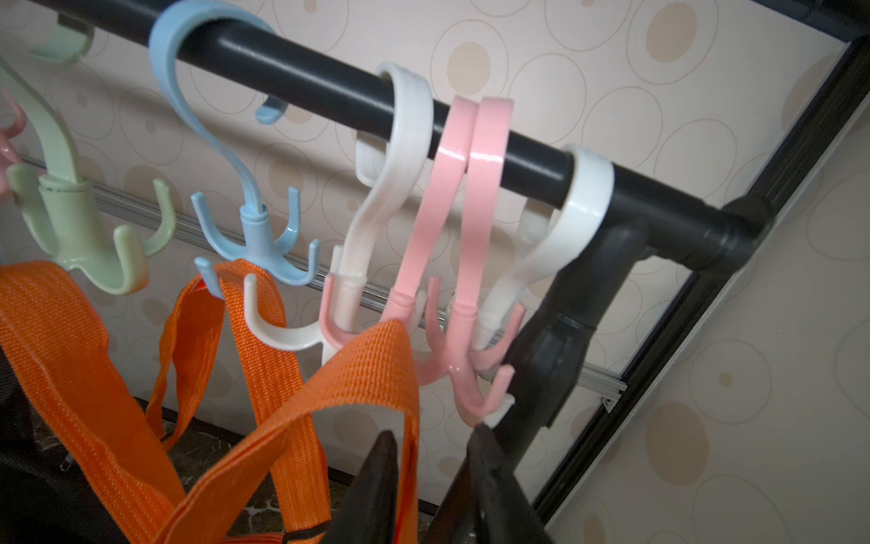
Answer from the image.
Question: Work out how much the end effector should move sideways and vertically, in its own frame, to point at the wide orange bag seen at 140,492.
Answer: 14.8 centimetres to the left, 7.4 centimetres down

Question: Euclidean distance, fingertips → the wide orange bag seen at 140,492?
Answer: Roughly 16.8 centimetres

